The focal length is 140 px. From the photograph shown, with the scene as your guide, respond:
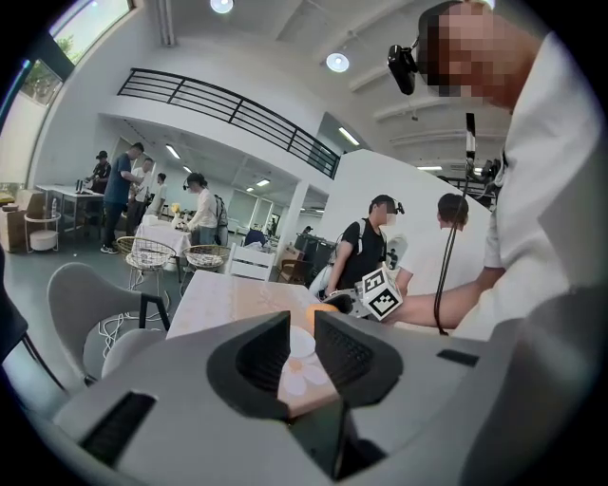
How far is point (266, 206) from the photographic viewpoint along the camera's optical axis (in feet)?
20.804

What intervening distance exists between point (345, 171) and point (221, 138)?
10.351 feet

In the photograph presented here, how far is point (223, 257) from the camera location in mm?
1659

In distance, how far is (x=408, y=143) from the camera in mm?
4511

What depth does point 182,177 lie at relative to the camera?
4.367m

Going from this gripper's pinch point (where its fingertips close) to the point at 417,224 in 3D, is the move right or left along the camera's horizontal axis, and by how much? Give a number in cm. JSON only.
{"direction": "right", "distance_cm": 196.0}

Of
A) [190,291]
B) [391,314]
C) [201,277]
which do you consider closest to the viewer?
[391,314]

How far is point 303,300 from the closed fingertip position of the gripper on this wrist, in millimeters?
738

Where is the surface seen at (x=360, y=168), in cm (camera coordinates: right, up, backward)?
(144.8, 185.6, -325.7)

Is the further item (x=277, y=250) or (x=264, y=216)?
(x=264, y=216)

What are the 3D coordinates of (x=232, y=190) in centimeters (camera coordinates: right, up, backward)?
(-334.3, 241.1, -611.2)

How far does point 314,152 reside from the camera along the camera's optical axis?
3.746m

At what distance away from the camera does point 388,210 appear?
1050 mm

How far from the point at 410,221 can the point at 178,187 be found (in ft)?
24.234

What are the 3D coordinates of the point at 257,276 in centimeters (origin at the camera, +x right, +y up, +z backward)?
(-38.8, -30.2, -117.0)

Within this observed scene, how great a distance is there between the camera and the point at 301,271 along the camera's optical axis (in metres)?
2.320

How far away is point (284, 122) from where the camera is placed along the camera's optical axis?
2971 mm

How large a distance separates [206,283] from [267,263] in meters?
0.632

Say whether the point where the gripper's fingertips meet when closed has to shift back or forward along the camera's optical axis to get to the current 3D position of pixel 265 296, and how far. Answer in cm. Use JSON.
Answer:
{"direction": "forward", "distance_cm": 58.1}

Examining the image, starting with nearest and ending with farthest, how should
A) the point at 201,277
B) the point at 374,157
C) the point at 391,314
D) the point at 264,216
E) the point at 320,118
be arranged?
the point at 391,314
the point at 201,277
the point at 374,157
the point at 320,118
the point at 264,216

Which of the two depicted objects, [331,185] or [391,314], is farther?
[331,185]

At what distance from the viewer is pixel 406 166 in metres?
2.312

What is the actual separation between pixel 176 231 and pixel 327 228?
323.4 cm

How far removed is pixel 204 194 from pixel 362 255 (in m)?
2.029

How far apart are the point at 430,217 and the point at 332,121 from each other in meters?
4.781

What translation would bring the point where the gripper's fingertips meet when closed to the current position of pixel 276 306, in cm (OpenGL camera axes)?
(-13.4, -25.5, -52.9)
